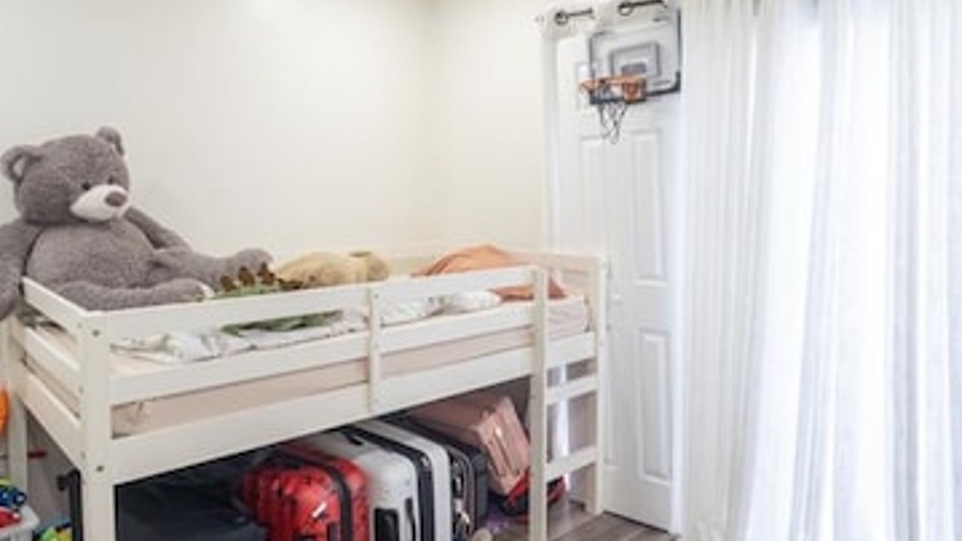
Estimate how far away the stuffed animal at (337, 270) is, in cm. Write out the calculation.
Opposite edges: (273, 274), (387, 263)
Actual size ≈ 35.6 cm
Apparent size = √((387 - 273)² + (274 - 263)²) = 115 px
Focal length ≈ 710 px
Distance from the camera = focal length · actual size / apparent size = 710 · 35.6 / 115 = 219.8 cm
